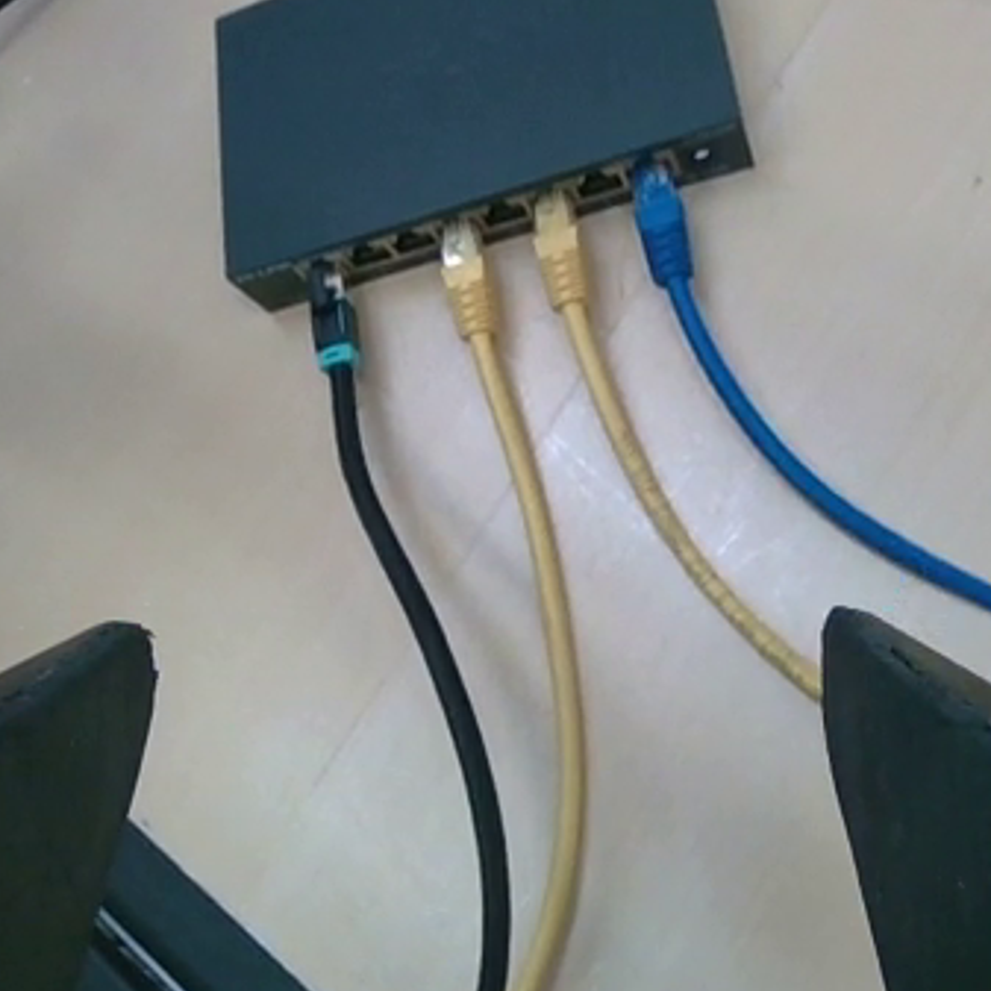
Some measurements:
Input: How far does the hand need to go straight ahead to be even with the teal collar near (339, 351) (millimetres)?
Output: I'd say 167 millimetres.
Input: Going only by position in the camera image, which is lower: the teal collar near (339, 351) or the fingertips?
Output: In the camera image, the fingertips appear lower than the teal collar near (339, 351).
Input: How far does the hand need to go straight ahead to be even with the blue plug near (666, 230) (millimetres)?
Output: I'd say 174 millimetres.
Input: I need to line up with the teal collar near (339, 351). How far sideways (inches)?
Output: Approximately 1.8 inches left.
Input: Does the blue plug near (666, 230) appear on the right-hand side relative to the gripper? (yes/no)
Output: yes
